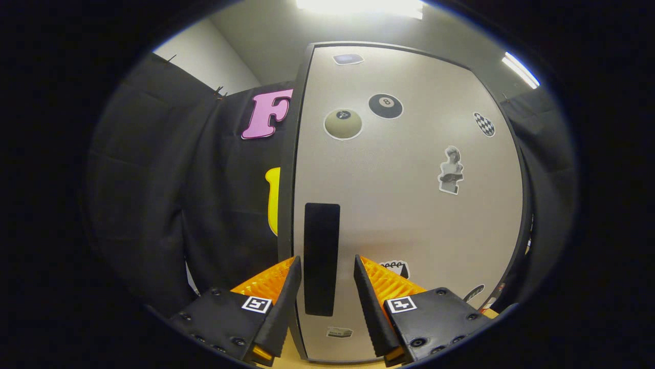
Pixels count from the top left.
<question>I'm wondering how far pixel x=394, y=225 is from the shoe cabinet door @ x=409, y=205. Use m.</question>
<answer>~0.033m</answer>
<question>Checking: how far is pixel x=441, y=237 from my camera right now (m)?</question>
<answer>~0.170m</answer>
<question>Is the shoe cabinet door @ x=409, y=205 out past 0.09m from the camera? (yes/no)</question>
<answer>yes</answer>
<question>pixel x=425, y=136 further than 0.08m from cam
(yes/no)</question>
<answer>yes</answer>
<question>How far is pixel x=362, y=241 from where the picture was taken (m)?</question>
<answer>~0.177m</answer>
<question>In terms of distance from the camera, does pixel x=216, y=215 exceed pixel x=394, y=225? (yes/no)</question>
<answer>yes</answer>
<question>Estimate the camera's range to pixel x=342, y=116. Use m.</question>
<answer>~0.196m</answer>
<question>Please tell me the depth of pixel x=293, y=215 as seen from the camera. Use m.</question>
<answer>~0.182m</answer>
